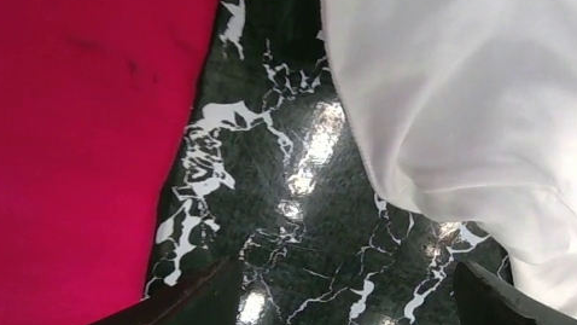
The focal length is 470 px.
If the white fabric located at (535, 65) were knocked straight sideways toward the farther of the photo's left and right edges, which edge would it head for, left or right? left
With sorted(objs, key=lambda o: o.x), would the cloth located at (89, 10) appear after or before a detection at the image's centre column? before
